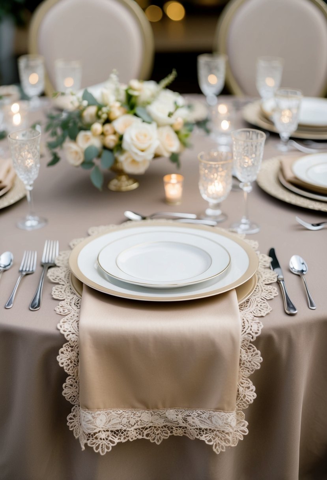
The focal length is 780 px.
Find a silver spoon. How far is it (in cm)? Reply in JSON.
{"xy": [158, 214], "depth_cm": 152.6}
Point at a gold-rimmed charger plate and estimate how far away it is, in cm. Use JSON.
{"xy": [181, 293], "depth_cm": 119.5}
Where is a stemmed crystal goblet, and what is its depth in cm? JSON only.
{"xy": [247, 169], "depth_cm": 147.9}
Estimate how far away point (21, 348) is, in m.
1.198
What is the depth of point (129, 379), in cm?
118.1
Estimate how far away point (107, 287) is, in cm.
121.0
